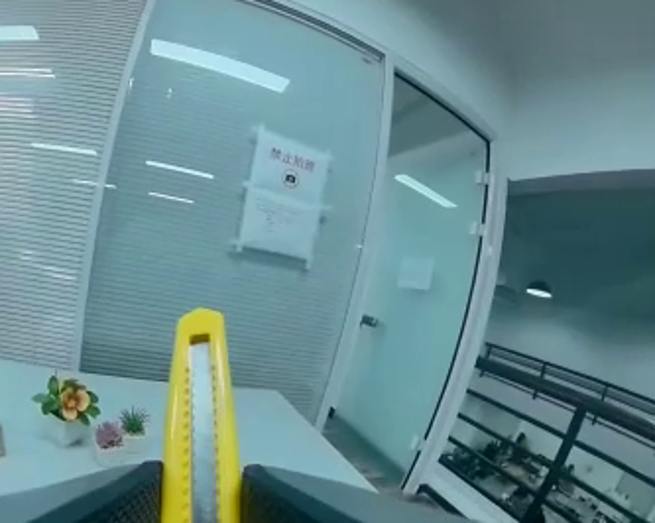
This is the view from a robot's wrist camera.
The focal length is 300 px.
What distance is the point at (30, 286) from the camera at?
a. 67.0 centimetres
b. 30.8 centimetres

a

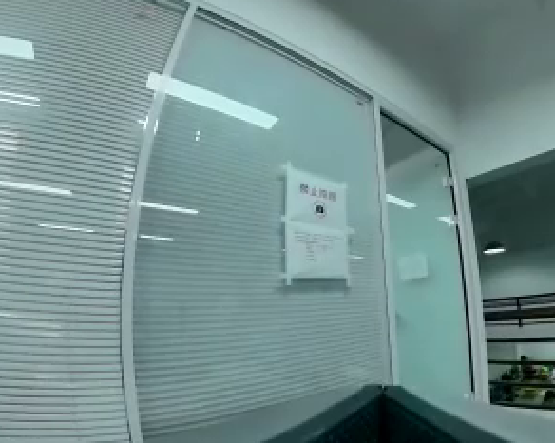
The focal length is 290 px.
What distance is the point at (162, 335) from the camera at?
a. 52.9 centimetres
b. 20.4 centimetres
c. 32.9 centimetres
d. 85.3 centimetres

d

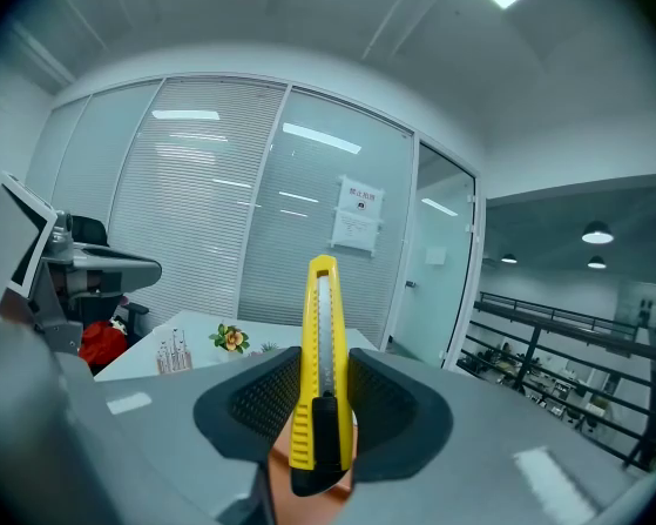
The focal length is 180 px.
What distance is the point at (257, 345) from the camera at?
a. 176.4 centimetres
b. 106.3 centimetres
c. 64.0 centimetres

c

